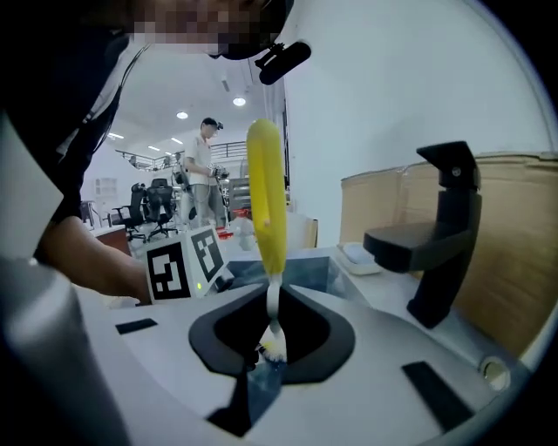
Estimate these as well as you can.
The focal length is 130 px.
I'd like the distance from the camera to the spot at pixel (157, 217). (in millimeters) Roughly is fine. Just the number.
1879
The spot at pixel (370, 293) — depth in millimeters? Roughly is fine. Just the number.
160
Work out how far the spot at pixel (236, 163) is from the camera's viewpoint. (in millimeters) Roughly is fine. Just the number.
5868
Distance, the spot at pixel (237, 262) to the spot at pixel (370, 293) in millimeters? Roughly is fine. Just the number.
270
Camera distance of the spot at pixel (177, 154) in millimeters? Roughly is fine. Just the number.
4873
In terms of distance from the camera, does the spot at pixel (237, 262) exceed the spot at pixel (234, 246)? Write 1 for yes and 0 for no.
0
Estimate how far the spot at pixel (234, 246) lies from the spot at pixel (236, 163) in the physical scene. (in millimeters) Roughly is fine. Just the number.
6016
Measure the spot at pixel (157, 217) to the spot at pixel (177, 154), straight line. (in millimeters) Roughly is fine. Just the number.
4952
